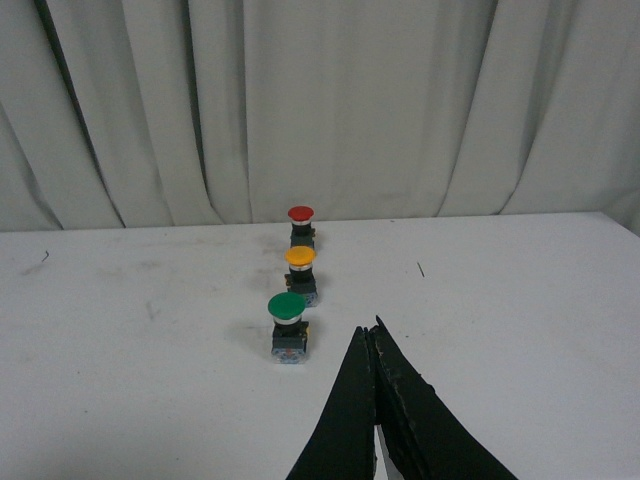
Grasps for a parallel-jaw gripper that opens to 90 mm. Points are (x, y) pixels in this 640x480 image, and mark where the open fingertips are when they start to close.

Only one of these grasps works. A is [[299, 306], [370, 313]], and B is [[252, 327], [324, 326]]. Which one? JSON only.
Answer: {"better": "B", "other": "slips"}

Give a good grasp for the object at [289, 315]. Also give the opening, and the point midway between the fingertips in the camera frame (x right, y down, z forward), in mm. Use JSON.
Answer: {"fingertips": [[261, 324], [315, 328]], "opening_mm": 57, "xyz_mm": [-34, 86, 416]}

